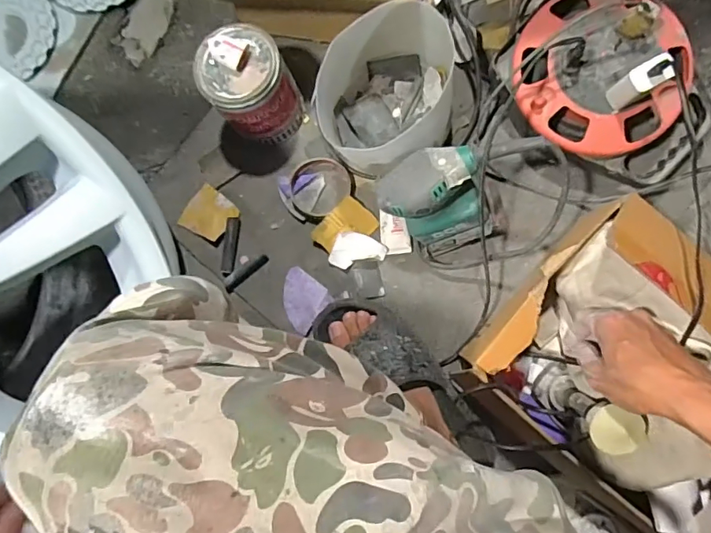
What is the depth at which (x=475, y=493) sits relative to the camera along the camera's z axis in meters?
0.294

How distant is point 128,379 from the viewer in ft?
0.773

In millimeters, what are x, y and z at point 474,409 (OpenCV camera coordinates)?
(150, 180, 632)

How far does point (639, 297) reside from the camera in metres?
0.475

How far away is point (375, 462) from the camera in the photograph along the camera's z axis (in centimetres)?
27.6

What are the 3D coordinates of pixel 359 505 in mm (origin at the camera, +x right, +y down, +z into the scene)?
(2, 122, 257)

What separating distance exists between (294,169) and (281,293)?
0.172 meters

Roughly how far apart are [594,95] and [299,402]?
0.509 metres

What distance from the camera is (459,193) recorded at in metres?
0.565

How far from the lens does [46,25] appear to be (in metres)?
0.757

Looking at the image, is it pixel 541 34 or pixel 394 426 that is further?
pixel 541 34

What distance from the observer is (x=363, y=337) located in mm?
611

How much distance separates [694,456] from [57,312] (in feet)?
2.066

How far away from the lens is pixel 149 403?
0.231 m

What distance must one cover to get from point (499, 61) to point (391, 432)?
0.507 metres

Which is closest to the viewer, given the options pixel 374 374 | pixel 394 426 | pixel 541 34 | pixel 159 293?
pixel 394 426

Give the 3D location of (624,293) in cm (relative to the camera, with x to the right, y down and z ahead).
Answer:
(26.0, 2.6, 48.4)

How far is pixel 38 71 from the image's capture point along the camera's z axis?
29.57 inches

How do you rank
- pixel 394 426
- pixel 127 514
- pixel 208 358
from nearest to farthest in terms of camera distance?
pixel 127 514 < pixel 208 358 < pixel 394 426

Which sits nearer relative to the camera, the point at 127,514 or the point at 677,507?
the point at 127,514

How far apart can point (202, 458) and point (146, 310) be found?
0.418 ft

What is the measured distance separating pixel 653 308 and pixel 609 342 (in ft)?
0.288

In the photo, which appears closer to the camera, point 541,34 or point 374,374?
point 374,374
